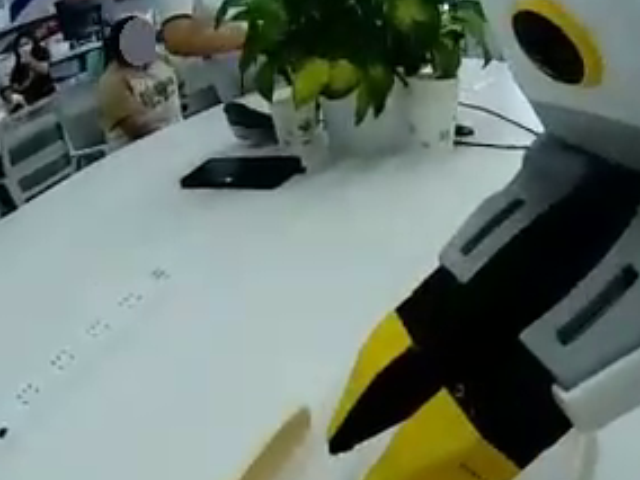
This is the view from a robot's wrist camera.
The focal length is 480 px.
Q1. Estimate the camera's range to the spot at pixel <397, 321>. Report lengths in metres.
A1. Looks like 0.150 metres.

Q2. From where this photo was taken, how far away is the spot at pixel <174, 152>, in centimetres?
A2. About 86.5 centimetres.

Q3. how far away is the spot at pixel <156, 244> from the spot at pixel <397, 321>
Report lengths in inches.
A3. I'd say 16.3 inches.

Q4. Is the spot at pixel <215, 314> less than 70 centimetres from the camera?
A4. Yes.

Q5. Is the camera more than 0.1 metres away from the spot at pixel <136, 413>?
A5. Yes.

